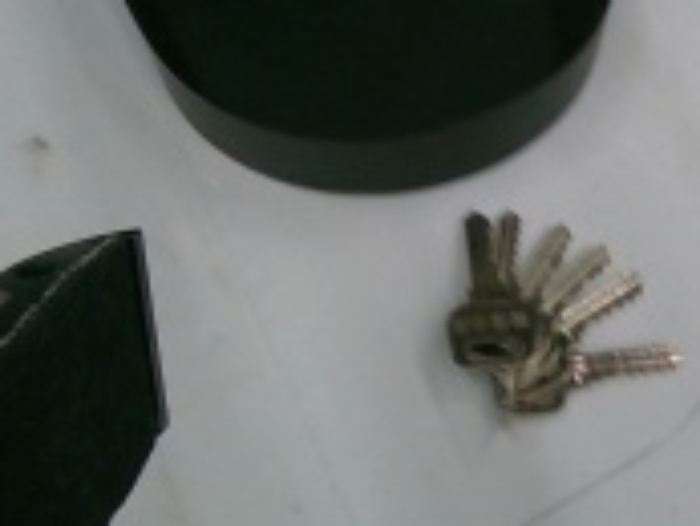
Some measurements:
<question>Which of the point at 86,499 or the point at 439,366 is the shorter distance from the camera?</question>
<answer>the point at 86,499</answer>
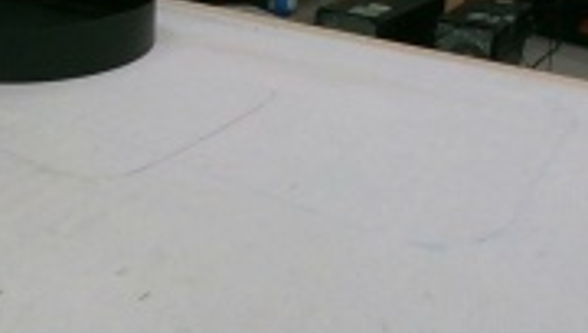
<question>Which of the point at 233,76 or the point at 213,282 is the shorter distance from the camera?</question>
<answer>the point at 213,282</answer>
